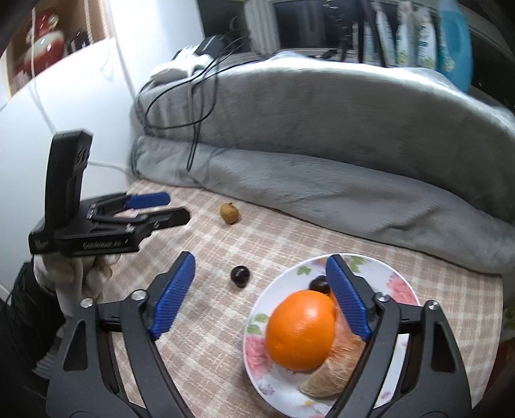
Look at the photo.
the dark plum breadth (cm) = 2.4
real distance the dark berry near (319, 285) to the dark plum near (240, 276) (cm) = 9.1
nearest pick (the dark plum, the plate) = plate
